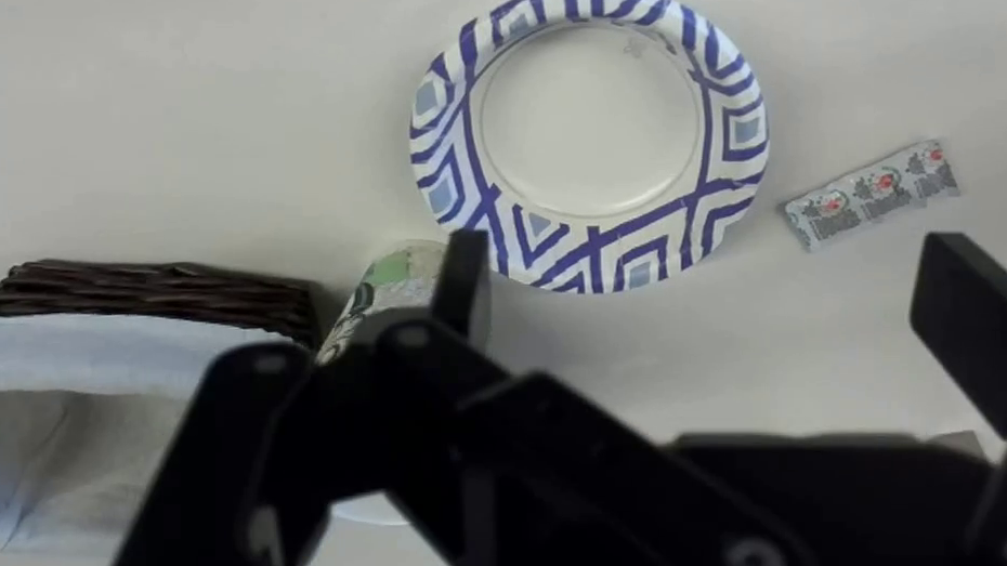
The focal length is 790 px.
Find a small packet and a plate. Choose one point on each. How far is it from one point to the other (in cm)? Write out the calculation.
Small packet: pixel (872, 192), depth ≈ 37.0 cm
Plate: pixel (590, 118), depth ≈ 35.7 cm
Offset in the image plane ≈ 13.6 cm
Depth offset = 37.0 − 35.7 = 1.3 cm
Distance = √(offset in the image plane² + depth offset²) = √(13.6² + 1.3²) = 13.7 cm
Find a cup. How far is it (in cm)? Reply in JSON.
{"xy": [400, 271], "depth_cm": 37.9}
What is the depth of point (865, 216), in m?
0.380
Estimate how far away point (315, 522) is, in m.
0.112
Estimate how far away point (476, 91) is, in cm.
34.6
